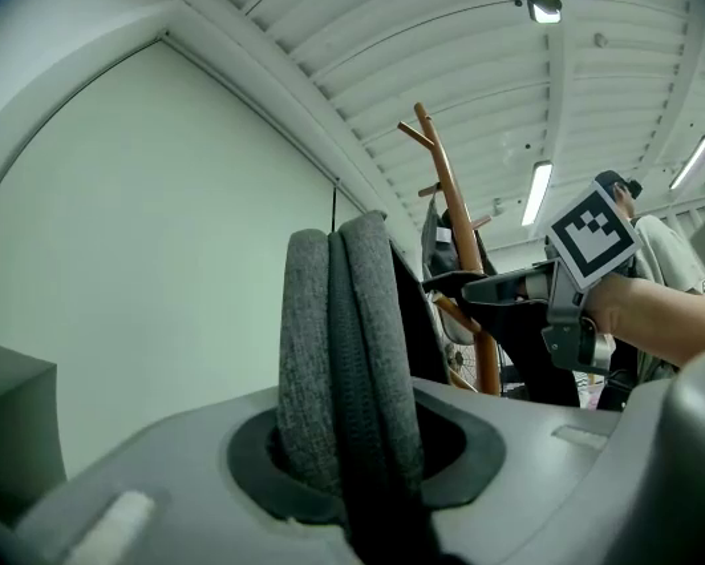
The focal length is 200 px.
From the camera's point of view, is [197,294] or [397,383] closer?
[397,383]

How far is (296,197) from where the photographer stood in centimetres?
114.5

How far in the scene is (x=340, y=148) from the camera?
4.519ft

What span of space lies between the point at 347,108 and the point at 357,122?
173 mm

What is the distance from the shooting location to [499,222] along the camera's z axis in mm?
2898

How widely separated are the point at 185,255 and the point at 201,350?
33.0cm

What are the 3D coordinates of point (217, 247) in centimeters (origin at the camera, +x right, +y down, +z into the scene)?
(-52.6, -13.4, 68.9)

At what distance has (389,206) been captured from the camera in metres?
2.230

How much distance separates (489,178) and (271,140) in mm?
2521

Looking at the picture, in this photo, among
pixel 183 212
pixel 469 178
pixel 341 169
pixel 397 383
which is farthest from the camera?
pixel 469 178

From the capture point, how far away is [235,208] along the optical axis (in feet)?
2.551

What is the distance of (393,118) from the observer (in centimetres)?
146.1

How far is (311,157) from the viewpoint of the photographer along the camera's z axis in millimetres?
1302

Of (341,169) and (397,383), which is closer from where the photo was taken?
(397,383)

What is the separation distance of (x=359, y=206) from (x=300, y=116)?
3.421 feet

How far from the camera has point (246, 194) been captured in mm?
833

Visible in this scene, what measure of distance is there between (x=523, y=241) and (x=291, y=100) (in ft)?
14.131

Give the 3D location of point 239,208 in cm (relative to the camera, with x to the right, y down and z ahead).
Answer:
(-50.4, -33.2, 79.7)

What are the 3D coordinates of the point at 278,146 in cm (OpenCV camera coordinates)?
(-45.1, -82.0, 103.7)

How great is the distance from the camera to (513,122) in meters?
1.361

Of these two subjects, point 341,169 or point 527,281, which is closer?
point 527,281

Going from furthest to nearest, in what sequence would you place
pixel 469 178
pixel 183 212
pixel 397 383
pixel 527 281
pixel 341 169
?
pixel 469 178 → pixel 341 169 → pixel 183 212 → pixel 527 281 → pixel 397 383

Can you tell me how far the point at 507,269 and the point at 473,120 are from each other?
2794mm
